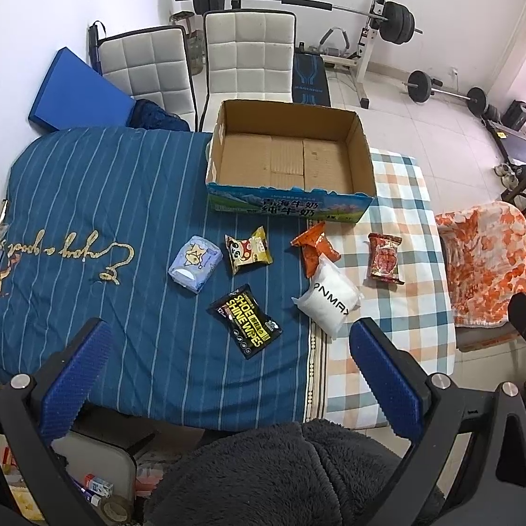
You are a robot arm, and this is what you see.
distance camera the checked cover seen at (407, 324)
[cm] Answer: ~48.8 centimeters
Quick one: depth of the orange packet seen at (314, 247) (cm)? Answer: ~53.3 centimeters
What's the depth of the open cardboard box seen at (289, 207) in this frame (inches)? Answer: ~22.1 inches
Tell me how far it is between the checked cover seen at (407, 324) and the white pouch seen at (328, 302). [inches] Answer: ~8.0 inches
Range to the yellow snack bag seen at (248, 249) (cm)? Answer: ~53.8 centimeters
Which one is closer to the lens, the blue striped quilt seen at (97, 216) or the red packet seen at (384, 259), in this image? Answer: the red packet
